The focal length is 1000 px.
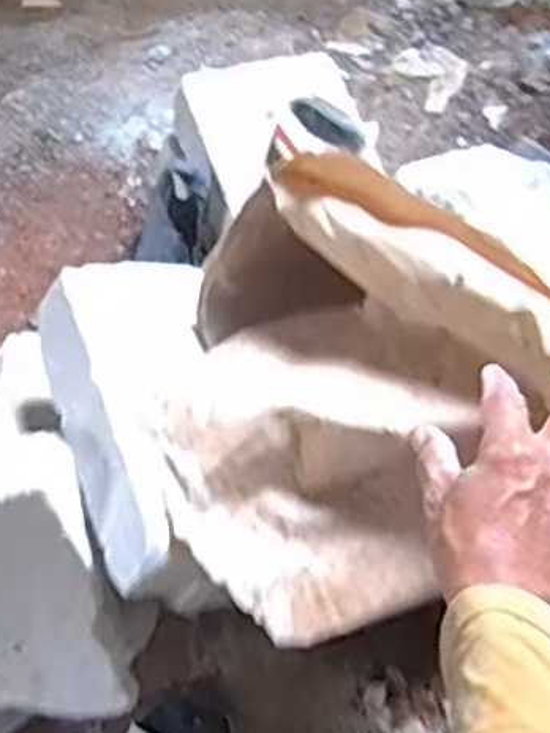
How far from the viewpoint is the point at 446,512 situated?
509mm

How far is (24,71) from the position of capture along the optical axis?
4.714 feet

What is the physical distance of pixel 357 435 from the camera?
0.737 m

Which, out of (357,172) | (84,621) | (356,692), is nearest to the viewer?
(357,172)

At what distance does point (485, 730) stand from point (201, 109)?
844 mm

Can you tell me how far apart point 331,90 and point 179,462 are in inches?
22.59

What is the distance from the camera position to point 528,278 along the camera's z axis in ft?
2.327

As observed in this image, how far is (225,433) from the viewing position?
75.0cm

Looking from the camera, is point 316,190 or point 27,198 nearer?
point 316,190

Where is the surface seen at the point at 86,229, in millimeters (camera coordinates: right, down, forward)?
(-247, -179, 1282)

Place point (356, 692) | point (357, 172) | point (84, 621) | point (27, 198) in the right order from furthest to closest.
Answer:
1. point (27, 198)
2. point (356, 692)
3. point (84, 621)
4. point (357, 172)

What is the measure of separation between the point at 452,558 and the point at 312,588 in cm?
29.6

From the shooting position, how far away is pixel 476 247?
71.3 cm

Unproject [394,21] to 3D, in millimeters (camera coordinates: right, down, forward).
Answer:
(183, -533, 1547)

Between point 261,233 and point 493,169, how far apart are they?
1.602ft

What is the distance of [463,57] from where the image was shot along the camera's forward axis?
149.1cm

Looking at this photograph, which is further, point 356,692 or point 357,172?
point 356,692

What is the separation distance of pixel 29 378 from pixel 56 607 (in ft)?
0.823

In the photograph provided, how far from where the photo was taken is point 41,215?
130.5 centimetres

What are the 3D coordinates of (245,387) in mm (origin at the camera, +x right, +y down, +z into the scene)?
(-23, 16, 772)

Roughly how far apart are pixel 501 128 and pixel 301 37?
32.6 cm

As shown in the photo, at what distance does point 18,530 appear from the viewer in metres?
0.763

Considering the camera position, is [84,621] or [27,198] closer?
[84,621]
